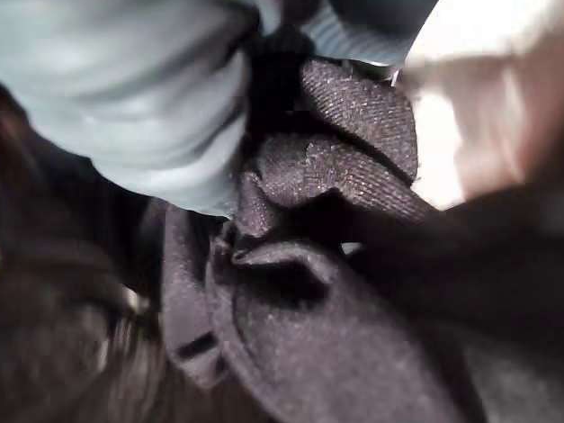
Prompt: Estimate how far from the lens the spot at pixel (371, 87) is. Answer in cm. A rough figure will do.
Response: roughly 6 cm

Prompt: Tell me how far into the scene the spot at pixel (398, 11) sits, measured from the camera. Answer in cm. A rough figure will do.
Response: roughly 11 cm

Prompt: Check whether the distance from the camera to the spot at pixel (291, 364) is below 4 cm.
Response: nope

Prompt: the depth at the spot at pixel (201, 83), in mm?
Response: roughly 54 mm

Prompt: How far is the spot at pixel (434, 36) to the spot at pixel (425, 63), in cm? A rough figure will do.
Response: roughly 1 cm

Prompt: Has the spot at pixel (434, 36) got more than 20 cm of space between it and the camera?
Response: nope

